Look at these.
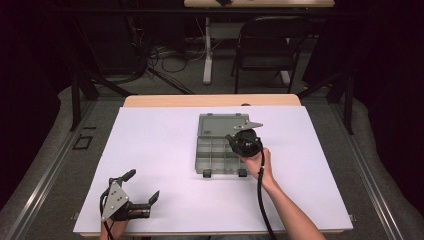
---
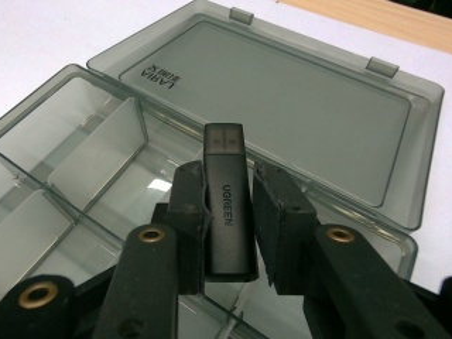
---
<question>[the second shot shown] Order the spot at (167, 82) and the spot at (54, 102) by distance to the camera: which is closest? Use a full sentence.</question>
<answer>In the comparison between the spot at (167, 82) and the spot at (54, 102), the closer to the camera is the spot at (54, 102).</answer>
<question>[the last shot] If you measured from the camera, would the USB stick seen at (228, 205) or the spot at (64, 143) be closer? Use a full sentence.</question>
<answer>Between the USB stick seen at (228, 205) and the spot at (64, 143), the one that comes first in depth is the USB stick seen at (228, 205).</answer>
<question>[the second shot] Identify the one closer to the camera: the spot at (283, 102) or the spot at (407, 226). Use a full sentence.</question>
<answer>Looking at the spot at (283, 102) and the spot at (407, 226), what sits nearer the lens is the spot at (407, 226).</answer>
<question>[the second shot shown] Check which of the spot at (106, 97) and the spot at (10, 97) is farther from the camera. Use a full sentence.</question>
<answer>From the camera's viewpoint, the farther of the spot at (106, 97) and the spot at (10, 97) is the spot at (10, 97).</answer>
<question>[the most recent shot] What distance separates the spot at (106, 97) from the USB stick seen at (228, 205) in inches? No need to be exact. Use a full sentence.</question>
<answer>The estimated distance from the USB stick seen at (228, 205) to the spot at (106, 97) is 5 inches.</answer>
